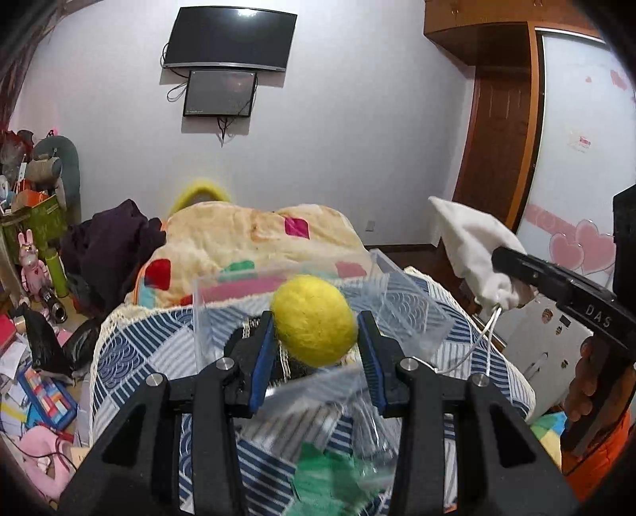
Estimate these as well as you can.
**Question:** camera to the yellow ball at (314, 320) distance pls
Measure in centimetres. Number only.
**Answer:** 10.2

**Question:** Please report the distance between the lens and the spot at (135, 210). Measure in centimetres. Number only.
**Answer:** 61.7

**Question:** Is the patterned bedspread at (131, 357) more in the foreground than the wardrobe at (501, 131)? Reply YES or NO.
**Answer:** YES

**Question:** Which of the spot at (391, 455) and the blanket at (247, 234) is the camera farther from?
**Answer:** blanket at (247, 234)

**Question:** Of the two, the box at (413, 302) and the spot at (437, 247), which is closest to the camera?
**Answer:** box at (413, 302)

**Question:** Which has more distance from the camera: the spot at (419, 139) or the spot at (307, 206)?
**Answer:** spot at (419, 139)

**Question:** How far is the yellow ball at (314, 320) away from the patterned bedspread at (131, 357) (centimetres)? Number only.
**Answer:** 27.7

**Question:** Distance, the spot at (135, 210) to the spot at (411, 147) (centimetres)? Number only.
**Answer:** 193.3

